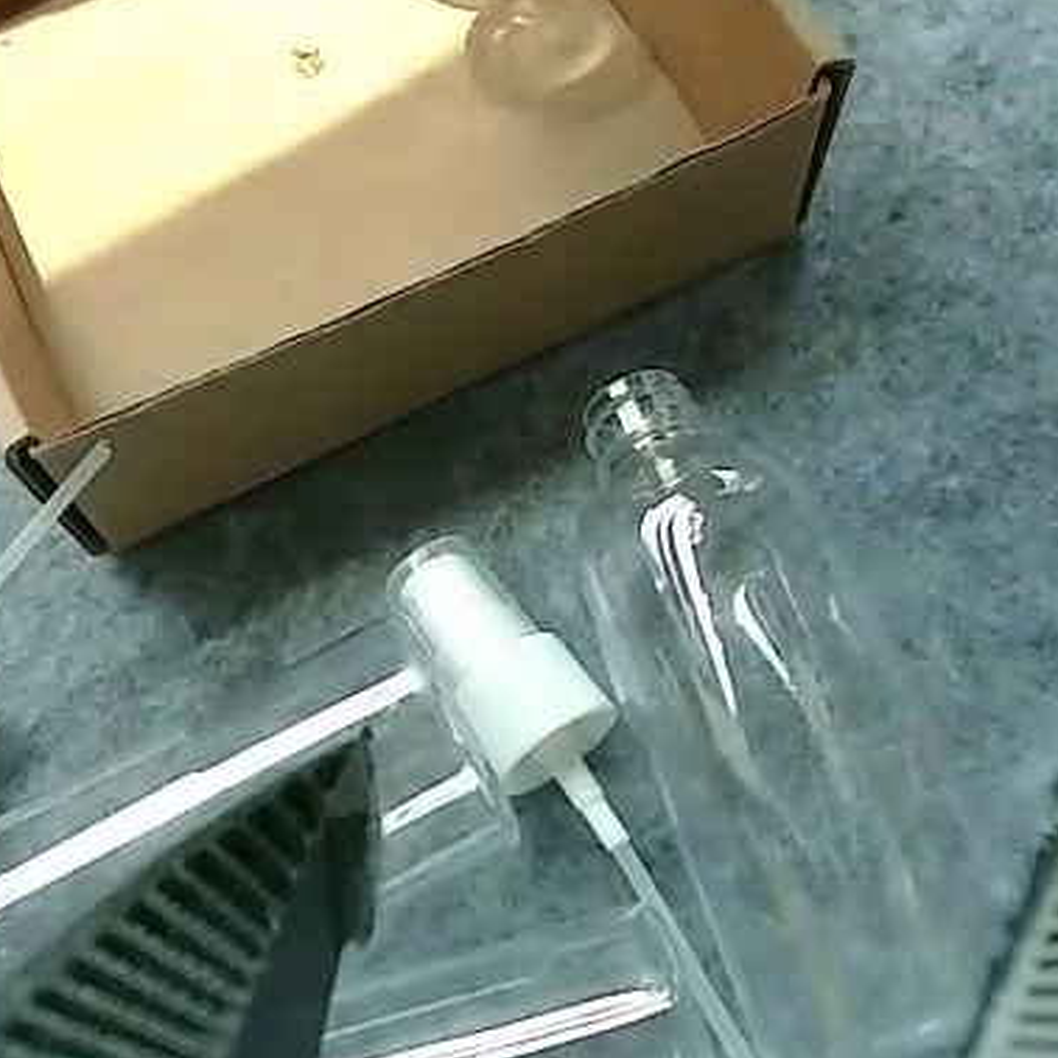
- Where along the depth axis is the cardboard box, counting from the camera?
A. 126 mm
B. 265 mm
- B.
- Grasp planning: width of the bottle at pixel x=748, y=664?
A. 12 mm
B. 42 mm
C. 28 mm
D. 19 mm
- B.
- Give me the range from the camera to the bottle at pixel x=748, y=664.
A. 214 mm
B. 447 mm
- A.
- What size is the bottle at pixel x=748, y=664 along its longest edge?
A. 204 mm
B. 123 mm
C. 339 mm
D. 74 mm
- B.
